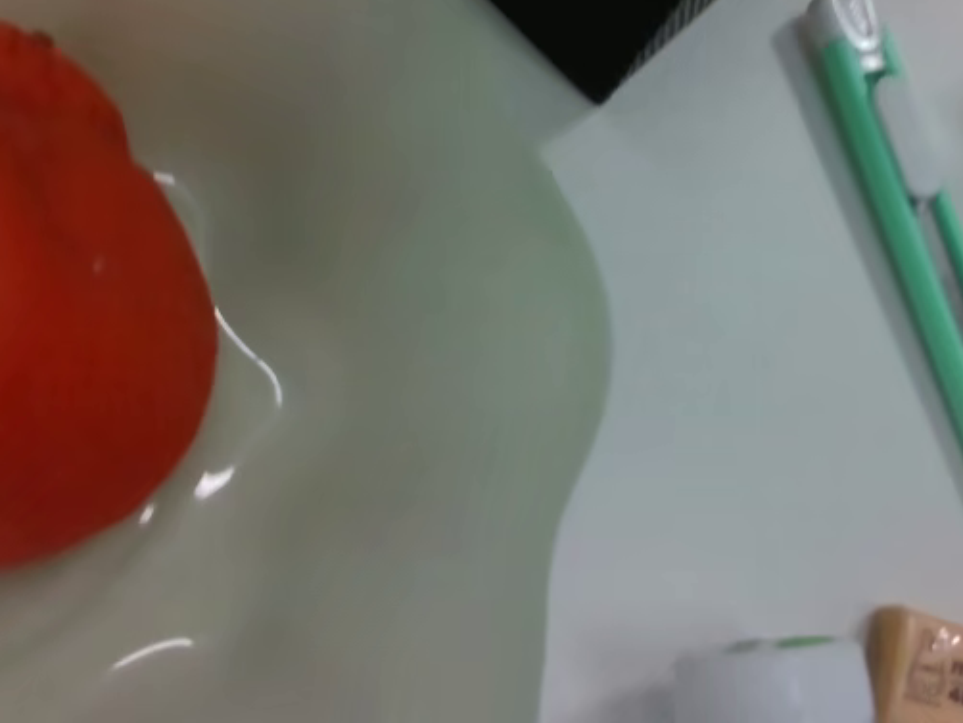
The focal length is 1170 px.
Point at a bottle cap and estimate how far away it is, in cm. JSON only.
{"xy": [764, 681], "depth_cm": 19.5}
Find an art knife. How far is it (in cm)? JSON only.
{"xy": [937, 263], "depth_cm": 26.4}
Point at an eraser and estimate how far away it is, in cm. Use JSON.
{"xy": [956, 670], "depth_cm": 22.9}
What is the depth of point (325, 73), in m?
0.216
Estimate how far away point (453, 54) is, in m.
0.219
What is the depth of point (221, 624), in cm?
20.7
